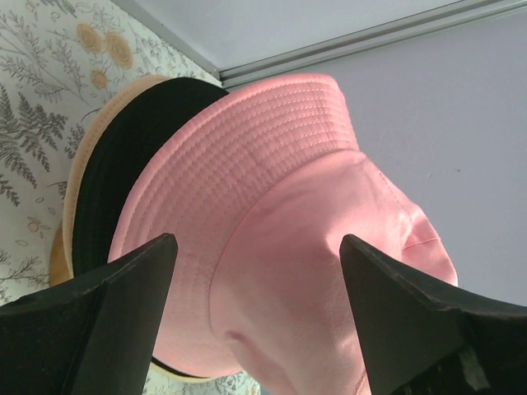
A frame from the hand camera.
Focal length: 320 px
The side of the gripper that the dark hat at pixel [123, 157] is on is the left.
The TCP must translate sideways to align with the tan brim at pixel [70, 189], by 10.8 cm left.
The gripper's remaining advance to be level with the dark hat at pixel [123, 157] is 6.1 cm.
